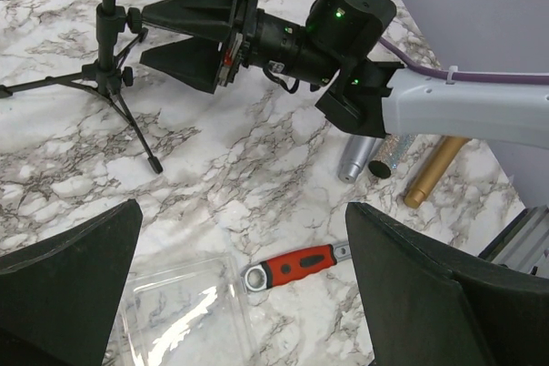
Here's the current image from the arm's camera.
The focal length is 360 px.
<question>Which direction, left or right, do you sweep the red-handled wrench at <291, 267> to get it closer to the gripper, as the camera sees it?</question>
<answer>left</answer>
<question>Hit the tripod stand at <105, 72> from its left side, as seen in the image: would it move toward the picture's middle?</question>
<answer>yes</answer>
